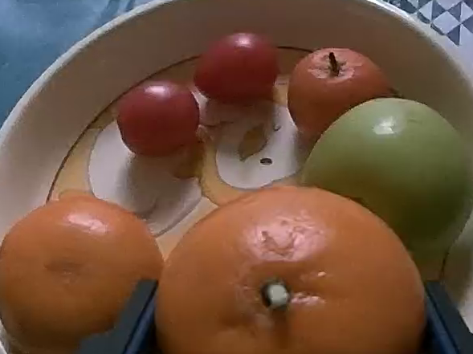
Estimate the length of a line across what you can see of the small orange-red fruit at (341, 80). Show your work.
True size ≈ 3.7 cm
Opposite edges: (289, 112), (373, 62)
Size in the image = sqrt((373 - 289)^2 + (112 - 62)^2) = 98 px
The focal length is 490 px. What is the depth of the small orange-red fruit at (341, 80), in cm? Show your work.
Depth = focal length * true size / size in the image = 490 * 3.7 / 98 = 18.5 cm
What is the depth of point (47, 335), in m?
0.124
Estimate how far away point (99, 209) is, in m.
0.145
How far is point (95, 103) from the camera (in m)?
0.215
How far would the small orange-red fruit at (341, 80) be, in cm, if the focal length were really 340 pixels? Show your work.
Depth = focal length * true size / size in the image = 340 * 3.7 / 98 = 12.8 cm
